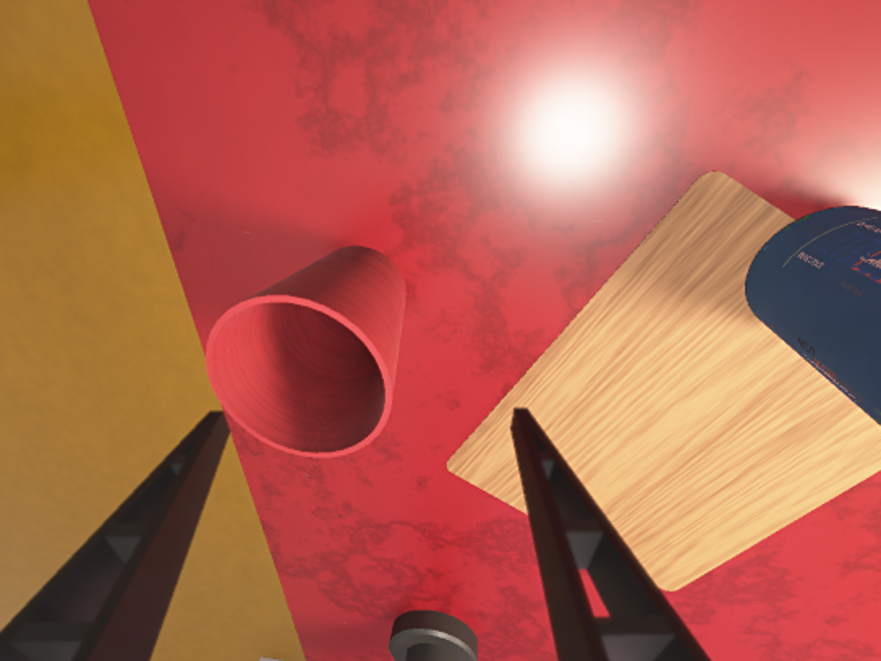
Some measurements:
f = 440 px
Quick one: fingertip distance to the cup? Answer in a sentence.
The separation between the fingertips and the cup measures 17.4 cm.

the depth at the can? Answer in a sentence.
The range from the camera to the can is 17.2 cm.

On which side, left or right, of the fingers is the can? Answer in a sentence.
To center on the can, the arm must translate right.

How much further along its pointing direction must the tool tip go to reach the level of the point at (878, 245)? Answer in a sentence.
The gripper's remaining advance to be level with the point at (878, 245) is 9.2 cm.

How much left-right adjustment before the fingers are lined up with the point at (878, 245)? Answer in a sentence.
I need to move sideways to line up with the point at (878, 245), and the move is 20.5 cm right.

